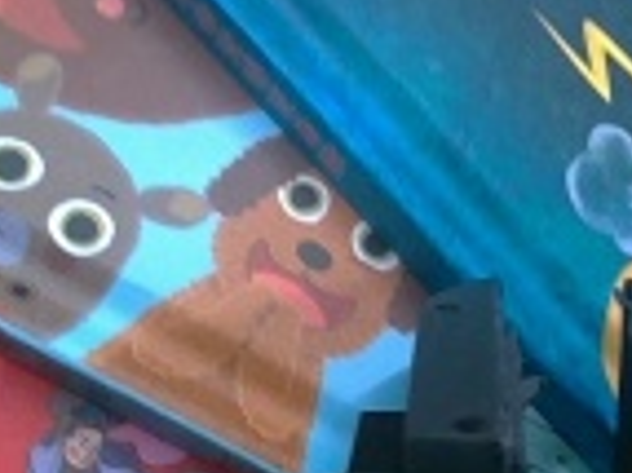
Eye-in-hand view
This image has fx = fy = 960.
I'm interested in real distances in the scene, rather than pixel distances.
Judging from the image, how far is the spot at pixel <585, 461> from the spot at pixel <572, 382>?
0.9cm.

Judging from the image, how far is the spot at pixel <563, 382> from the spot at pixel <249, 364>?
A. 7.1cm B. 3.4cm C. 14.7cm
B

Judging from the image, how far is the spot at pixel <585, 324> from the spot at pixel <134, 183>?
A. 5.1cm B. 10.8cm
A

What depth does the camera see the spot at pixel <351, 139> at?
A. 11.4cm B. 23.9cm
A

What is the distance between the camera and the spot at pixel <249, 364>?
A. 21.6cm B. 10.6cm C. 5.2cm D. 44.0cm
B

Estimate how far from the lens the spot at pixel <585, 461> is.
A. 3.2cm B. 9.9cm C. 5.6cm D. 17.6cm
B

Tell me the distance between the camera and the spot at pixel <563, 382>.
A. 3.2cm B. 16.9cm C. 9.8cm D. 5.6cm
C

